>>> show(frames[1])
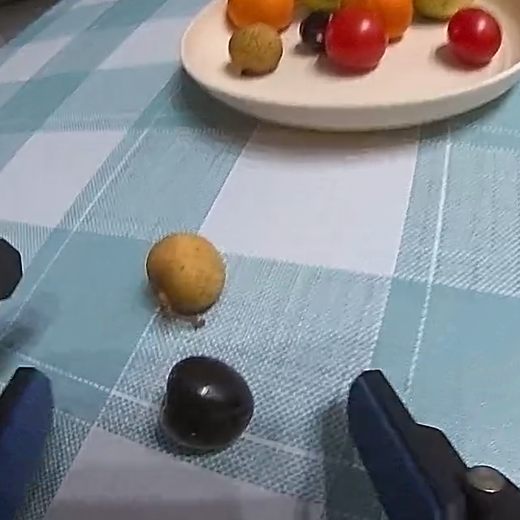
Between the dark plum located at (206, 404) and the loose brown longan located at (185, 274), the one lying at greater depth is the loose brown longan.
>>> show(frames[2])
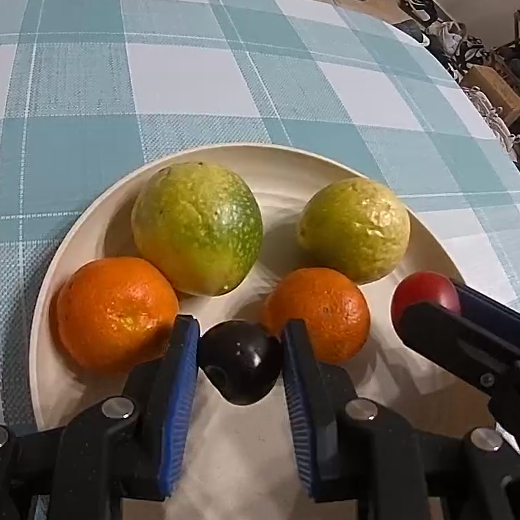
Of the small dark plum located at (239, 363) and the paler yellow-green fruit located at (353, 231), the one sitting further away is the paler yellow-green fruit.
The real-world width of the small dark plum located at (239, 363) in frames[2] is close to 2.4 centimeters.
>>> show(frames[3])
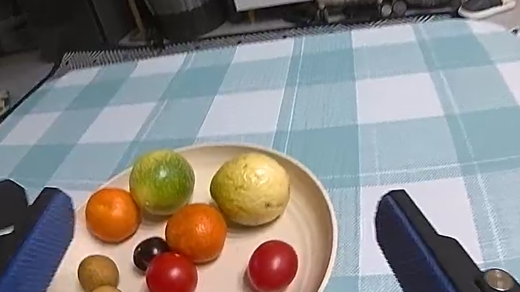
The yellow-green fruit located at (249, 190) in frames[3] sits 25.6 centimeters from the camera.
